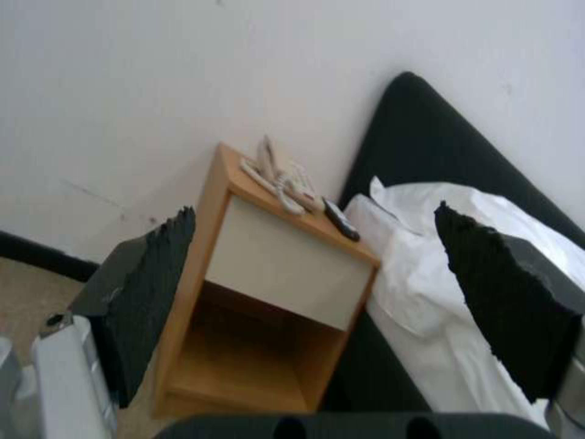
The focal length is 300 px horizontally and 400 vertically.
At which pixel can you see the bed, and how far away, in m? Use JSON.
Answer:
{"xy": [438, 287], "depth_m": 0.549}

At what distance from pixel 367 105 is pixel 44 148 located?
35.09 inches

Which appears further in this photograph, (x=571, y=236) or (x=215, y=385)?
(x=571, y=236)

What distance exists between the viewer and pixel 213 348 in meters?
0.817

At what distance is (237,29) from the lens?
78.4 cm

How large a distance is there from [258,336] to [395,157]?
2.027ft

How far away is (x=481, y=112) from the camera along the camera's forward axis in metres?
1.082

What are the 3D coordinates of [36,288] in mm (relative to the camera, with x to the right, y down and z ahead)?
(-660, 135, 759)

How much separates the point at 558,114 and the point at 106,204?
1.648 metres

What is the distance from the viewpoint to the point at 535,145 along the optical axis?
47.41 inches

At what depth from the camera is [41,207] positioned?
775 millimetres

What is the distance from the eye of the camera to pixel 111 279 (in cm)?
8.0

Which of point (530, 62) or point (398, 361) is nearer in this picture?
point (398, 361)

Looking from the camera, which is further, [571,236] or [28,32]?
[571,236]

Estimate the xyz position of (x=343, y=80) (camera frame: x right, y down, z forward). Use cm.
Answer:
(15.4, -31.4, 90.2)

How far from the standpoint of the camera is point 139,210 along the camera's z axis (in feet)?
2.770

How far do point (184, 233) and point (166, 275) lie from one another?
1.9 cm

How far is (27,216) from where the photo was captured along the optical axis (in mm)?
773
